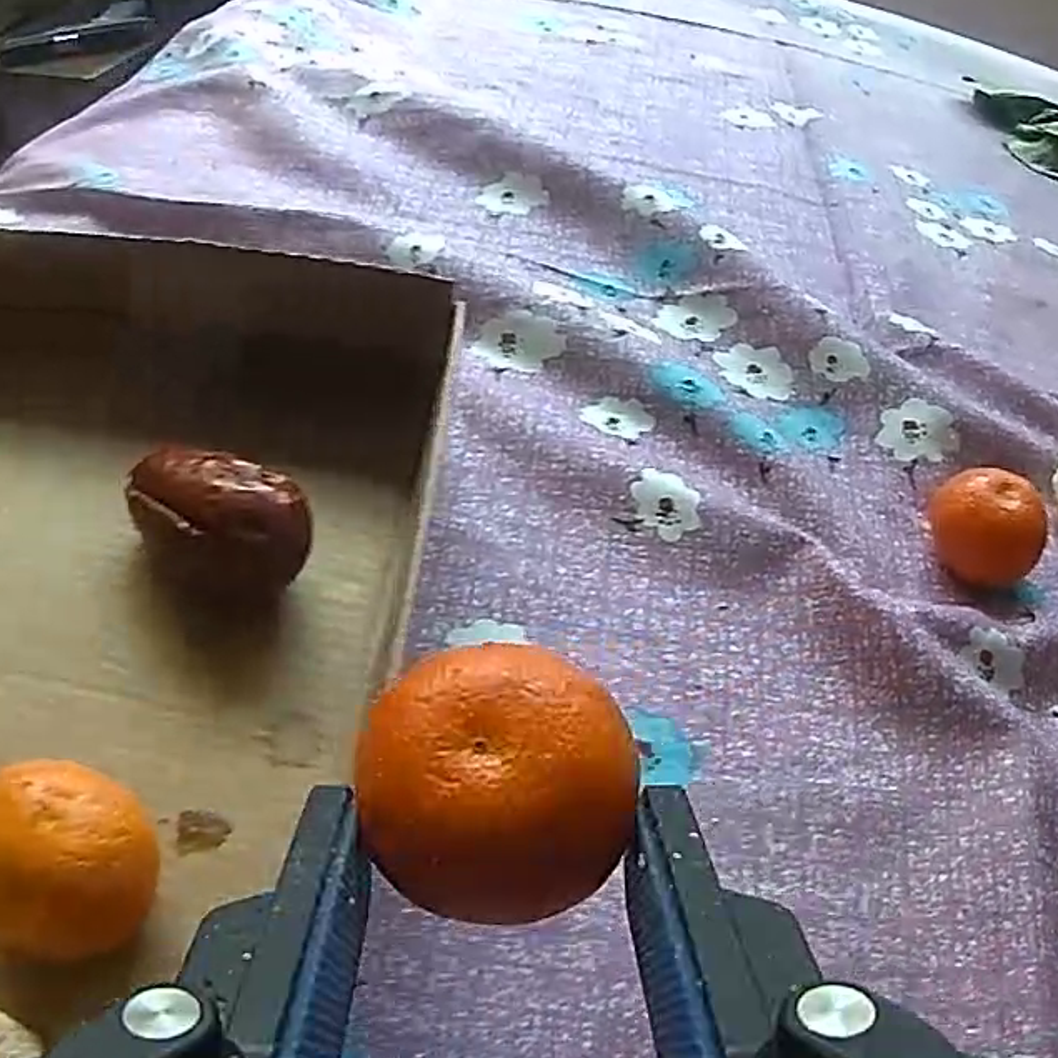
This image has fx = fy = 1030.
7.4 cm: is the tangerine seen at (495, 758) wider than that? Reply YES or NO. NO.
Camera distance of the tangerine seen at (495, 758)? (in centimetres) Measured from the camera, the tangerine seen at (495, 758) is 11.0 cm away.
